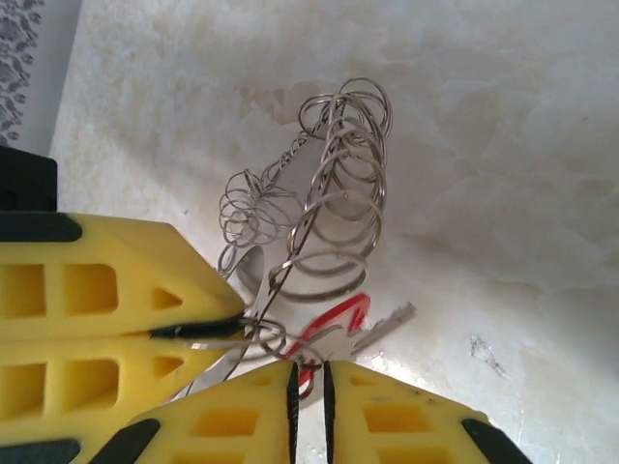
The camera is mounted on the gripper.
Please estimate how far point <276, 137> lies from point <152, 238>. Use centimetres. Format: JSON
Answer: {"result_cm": 16}
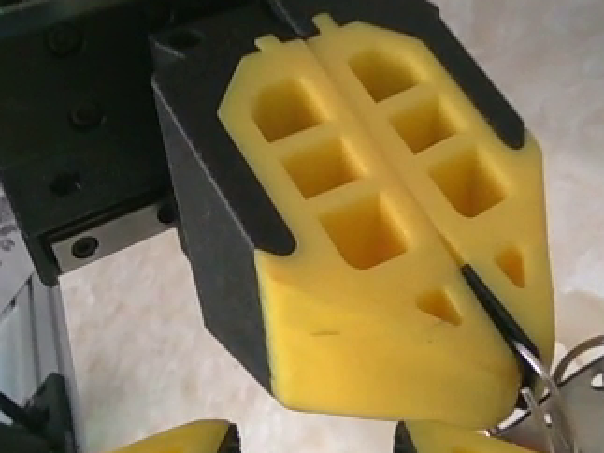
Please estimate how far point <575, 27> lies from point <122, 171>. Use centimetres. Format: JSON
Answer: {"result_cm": 30}
